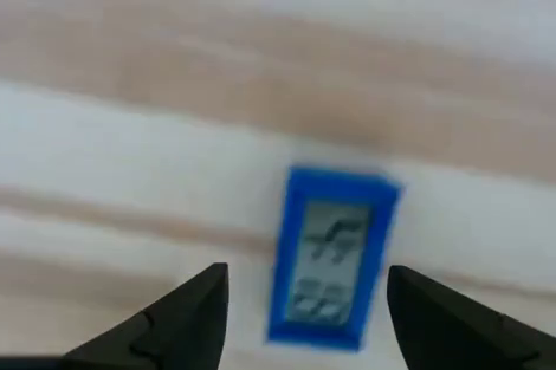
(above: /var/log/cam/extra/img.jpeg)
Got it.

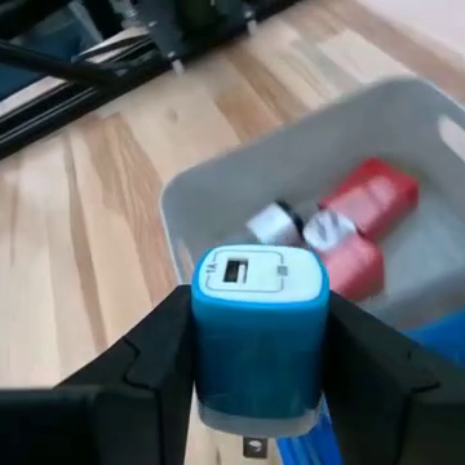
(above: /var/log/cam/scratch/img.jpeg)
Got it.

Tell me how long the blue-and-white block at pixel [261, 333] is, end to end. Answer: About 4.2 cm.
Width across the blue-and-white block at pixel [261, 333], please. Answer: It measures about 2.6 cm.
